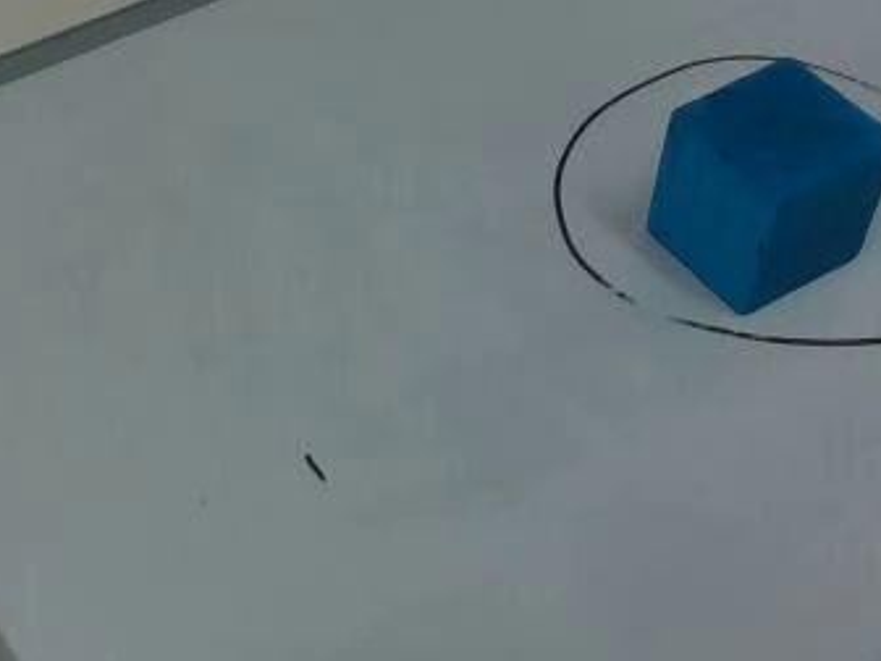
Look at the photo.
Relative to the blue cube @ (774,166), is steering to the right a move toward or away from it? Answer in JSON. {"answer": "toward"}
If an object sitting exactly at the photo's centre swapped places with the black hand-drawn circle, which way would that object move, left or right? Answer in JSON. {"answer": "right"}
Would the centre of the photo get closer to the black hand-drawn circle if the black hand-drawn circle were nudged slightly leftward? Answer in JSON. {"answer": "yes"}
